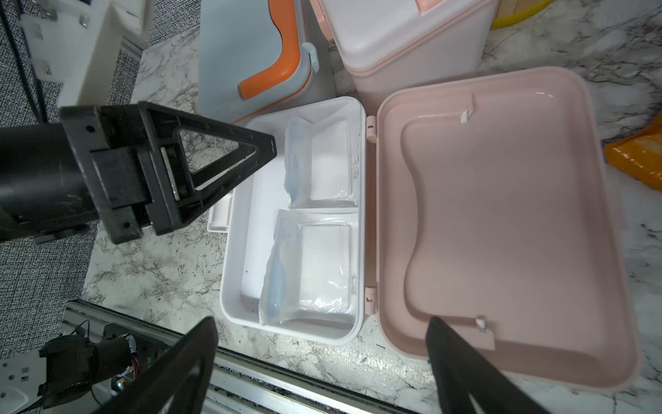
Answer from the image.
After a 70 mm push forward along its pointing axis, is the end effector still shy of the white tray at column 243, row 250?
Yes

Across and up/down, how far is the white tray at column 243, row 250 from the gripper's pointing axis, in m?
0.097 m left, then 0.085 m down

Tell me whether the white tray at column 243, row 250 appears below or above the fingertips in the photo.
Above

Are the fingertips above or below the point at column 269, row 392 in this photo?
Above

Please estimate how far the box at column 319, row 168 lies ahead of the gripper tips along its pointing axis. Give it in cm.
18.3 cm

